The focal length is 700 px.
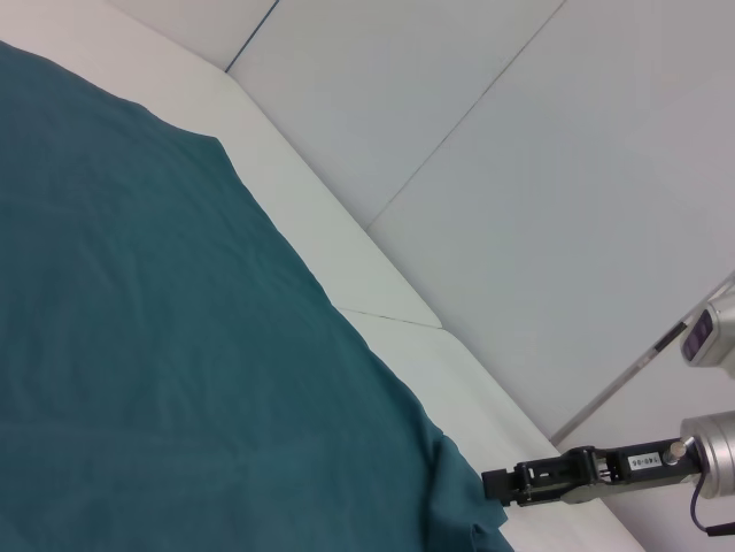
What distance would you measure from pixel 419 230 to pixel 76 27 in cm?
47.0

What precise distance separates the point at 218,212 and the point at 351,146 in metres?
0.413

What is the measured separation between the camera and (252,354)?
468 millimetres

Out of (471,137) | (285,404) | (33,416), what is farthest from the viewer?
(471,137)

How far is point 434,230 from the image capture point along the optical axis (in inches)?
36.35

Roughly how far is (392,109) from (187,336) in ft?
2.034

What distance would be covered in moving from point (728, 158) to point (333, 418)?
0.537 meters

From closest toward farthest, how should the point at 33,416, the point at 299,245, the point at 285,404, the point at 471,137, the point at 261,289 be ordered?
1. the point at 33,416
2. the point at 285,404
3. the point at 261,289
4. the point at 299,245
5. the point at 471,137

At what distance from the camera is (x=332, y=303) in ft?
2.157

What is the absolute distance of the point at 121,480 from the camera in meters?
0.301

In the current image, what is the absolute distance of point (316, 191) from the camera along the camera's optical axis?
3.086ft

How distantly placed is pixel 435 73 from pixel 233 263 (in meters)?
0.496

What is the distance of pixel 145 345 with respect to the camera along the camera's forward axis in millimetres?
391

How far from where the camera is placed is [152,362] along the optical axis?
0.382m

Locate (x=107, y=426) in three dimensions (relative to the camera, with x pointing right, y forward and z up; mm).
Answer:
(-114, 320, -66)

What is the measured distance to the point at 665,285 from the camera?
772mm

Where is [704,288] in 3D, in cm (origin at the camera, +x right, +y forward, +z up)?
(36.7, 75.3, -0.7)

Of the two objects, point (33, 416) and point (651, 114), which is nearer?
point (33, 416)

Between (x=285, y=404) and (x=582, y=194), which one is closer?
(x=285, y=404)

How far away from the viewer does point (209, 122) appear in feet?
2.742

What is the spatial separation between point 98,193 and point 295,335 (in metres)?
0.175

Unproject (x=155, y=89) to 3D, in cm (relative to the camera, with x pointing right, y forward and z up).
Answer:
(-22.8, 78.8, 21.5)

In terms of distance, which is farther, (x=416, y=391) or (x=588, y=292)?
(x=588, y=292)
